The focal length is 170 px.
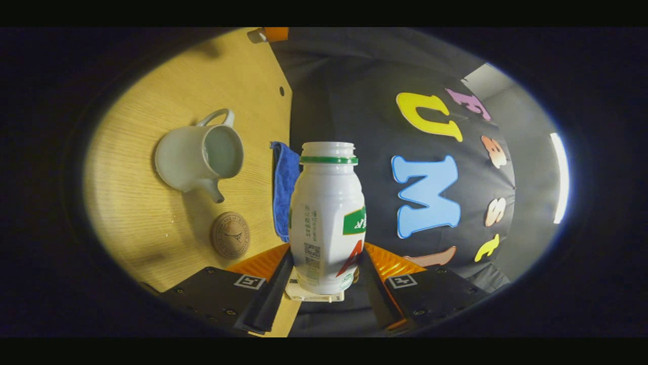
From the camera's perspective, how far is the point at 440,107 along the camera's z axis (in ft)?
1.548

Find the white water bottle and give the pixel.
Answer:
[326,213]

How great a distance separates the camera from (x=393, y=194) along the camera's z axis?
533 mm

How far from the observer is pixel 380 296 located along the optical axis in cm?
7.2

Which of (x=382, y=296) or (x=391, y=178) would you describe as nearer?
(x=382, y=296)

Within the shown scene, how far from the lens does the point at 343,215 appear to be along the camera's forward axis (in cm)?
10.1

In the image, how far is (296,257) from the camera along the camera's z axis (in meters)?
0.122

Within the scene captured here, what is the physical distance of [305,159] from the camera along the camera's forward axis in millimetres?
102

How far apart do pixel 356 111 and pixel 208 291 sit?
0.679m

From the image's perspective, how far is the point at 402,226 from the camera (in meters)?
0.531

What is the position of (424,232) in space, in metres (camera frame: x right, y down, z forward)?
(0.391, 0.143, 0.524)

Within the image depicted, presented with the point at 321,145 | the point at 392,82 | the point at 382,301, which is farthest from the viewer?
the point at 392,82

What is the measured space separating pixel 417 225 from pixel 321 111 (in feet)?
1.985

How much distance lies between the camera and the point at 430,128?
514mm

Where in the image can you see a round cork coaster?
[231, 234]

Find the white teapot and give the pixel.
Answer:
(197, 159)

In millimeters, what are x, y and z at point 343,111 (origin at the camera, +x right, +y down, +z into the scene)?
(90, -375, 550)

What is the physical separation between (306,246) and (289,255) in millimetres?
26

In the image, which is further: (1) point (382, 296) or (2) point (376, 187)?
(2) point (376, 187)

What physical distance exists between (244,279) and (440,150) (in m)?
0.710
